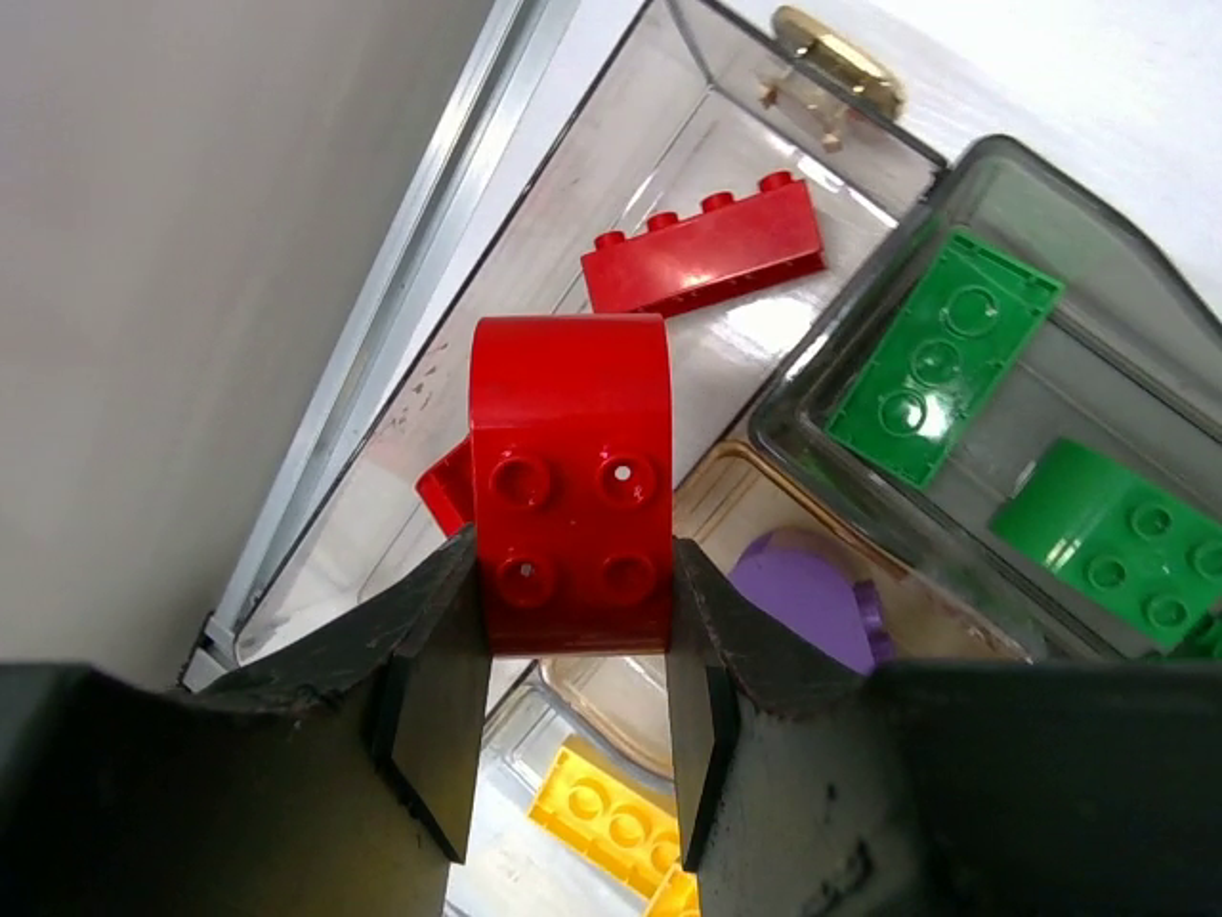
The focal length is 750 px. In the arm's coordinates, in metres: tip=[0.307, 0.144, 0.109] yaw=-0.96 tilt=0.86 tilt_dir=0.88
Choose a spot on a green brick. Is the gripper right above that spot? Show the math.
Green brick: at (965, 323)
Where the gripper would land: (580, 549)
Gap right in the image ≈ 0.081 m
Gap up in the image ≈ 0.052 m
Image right, in the arm's axes = (cos(yaw), sin(yaw)) = (cos(-0.96), sin(-0.96)) = (0.574, -0.819)
Image up, in the arm's axes = (-sin(yaw), cos(yaw)) = (0.819, 0.574)
Move = gap right · image right + gap up · image up = 0.081 · (0.574, -0.819) + 0.052 · (0.819, 0.574) = (0.089, -0.036) m
Target = tip + move = (0.307, 0.144) + (0.089, -0.036) = (0.396, 0.108) m
Length of the move = √(0.089² + (-0.036)²) = 0.096 m
Lined up (within 0.02 m)? 0.096 ≥ 0.02, so no
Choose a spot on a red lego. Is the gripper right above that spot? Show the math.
Red lego: at (753, 243)
Where the gripper would land: (580, 549)
Gap right in the image ≈ 0.026 m
Gap up in the image ≈ 0.072 m
Image right, in the arm's axes = (cos(yaw), sin(yaw)) = (cos(-0.96), sin(-0.96)) = (0.574, -0.819)
Image up, in the arm's axes = (-sin(yaw), cos(yaw)) = (0.819, 0.574)
Move = gap right · image right + gap up · image up = 0.026 · (0.574, -0.819) + 0.072 · (0.819, 0.574) = (0.074, 0.020) m
Target = tip + move = (0.307, 0.144) + (0.074, 0.020) = (0.381, 0.164) m
Length of the move = √(0.074² + 0.020²) = 0.077 m
Lined up (within 0.02 m)? 0.077 ≥ 0.02, so no
